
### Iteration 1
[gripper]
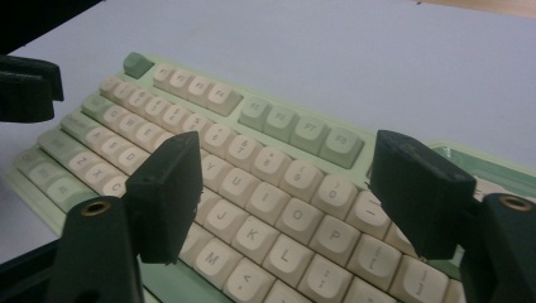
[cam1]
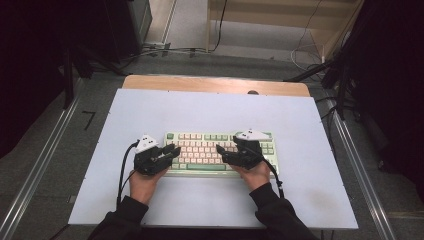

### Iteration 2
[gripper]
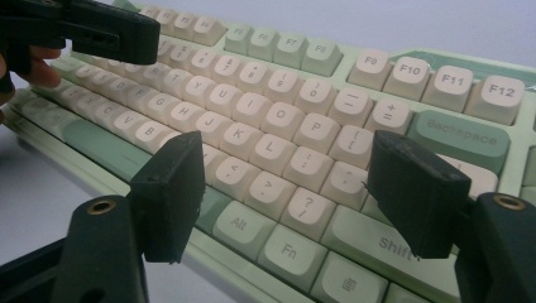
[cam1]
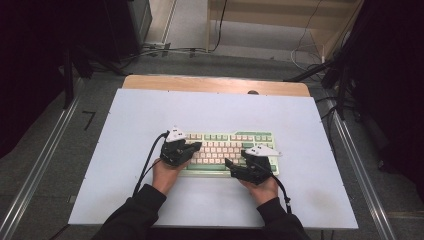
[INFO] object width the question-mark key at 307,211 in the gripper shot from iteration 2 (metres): 0.017
